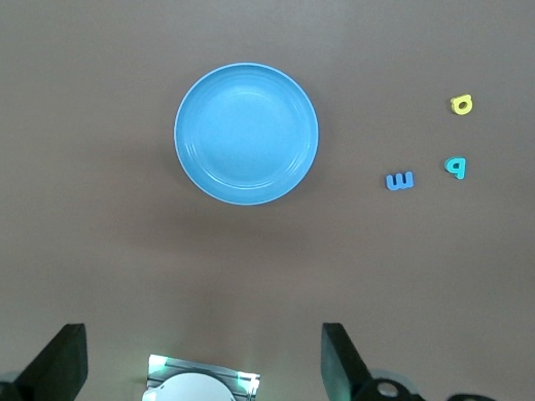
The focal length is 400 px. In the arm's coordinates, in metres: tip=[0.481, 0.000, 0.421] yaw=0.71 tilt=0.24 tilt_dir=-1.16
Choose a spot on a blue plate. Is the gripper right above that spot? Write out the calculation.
Blue plate: pixel (246, 128)
Spot straight below the gripper: (243, 131)
Offset right in the image ~ 0.003 m
Offset up in the image ~ 0.005 m
Image right, in the arm's axes = (cos(yaw), sin(yaw)) = (cos(0.71), sin(0.71)) = (0.758, 0.652)
Image up, in the arm's axes = (-sin(yaw), cos(yaw)) = (-0.652, 0.758)
Move = offset right * image right + offset up * image up = 0.003 * (0.758, 0.652) + 0.005 * (-0.652, 0.758) = (-0.001, 0.006) m
Goal = tip + move = (0.481, 0.000) + (-0.001, 0.006) = (0.480, 0.006) m
Length of the move = sqrt((-0.001)**2 + 0.006**2) = 0.006 m
Lined up (within 0.02 m)? 0.006 < 0.02, so yes
